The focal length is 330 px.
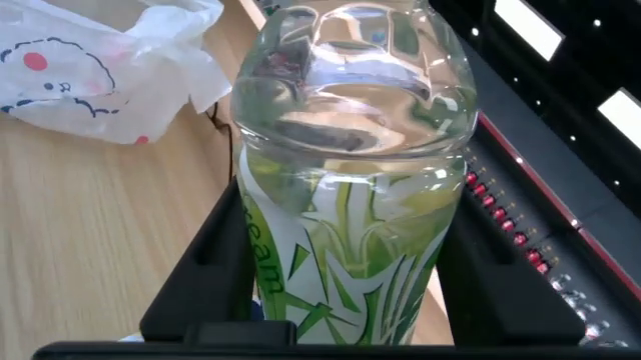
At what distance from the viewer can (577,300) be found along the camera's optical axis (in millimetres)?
1448

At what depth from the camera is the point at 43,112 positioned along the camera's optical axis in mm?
260

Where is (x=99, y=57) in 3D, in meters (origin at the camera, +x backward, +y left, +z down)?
(-0.266, 0.180, -0.102)

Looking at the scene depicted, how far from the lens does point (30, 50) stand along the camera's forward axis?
0.24 metres

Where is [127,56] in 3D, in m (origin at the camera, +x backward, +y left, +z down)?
(-0.281, 0.166, -0.109)

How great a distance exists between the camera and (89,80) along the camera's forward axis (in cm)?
26.9

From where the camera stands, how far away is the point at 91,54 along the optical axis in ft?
0.86

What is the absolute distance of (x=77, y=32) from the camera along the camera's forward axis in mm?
250

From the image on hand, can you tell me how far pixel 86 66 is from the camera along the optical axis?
0.862 ft

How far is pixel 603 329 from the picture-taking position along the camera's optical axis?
138.4 cm

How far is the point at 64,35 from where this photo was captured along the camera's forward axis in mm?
246

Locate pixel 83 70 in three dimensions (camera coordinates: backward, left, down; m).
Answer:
(-0.263, 0.191, -0.090)
